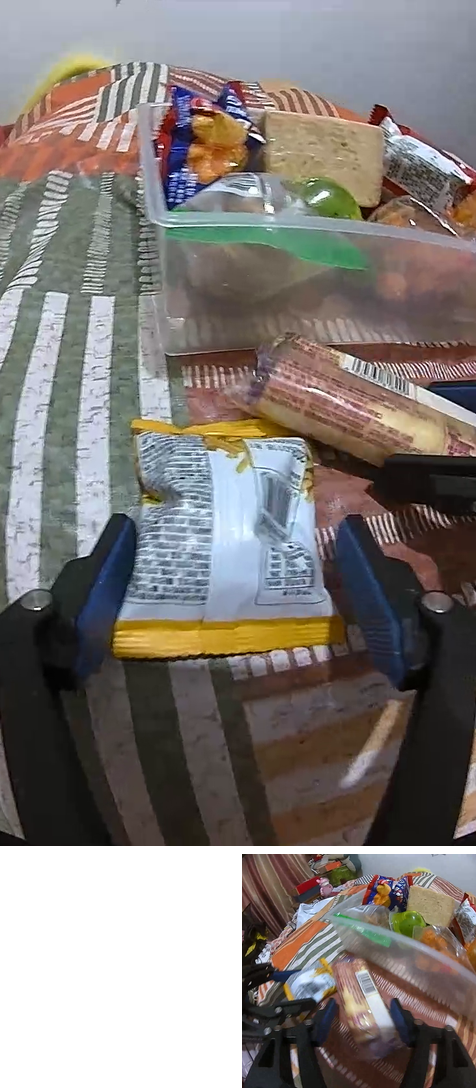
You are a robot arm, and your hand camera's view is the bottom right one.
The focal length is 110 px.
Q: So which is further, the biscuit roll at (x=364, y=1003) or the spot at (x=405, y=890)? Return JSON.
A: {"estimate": "spot at (x=405, y=890)"}
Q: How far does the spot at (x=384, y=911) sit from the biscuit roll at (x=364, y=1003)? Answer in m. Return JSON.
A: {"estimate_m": 0.109}
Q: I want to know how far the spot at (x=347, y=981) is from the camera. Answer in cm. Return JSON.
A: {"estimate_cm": 12.0}
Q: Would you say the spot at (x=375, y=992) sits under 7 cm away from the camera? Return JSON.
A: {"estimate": false}
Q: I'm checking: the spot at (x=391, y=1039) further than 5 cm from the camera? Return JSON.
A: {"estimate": true}
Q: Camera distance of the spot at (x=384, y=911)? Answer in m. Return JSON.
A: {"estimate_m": 0.121}
